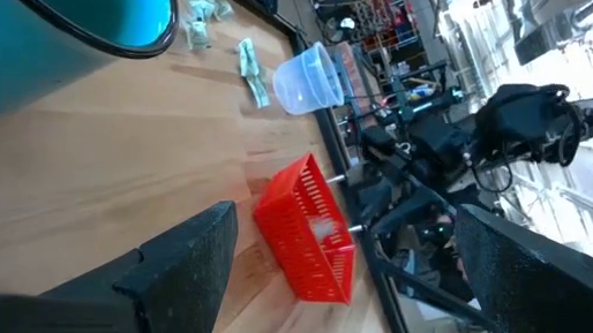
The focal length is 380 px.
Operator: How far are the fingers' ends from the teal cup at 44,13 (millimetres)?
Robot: 115 mm
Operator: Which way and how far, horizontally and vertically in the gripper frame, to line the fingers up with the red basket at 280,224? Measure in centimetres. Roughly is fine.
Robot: Left by 5 cm and down by 14 cm
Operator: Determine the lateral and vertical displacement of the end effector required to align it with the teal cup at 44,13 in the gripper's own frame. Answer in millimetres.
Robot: Left by 95 mm and up by 59 mm
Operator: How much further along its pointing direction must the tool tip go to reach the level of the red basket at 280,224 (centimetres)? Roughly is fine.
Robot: 24 cm
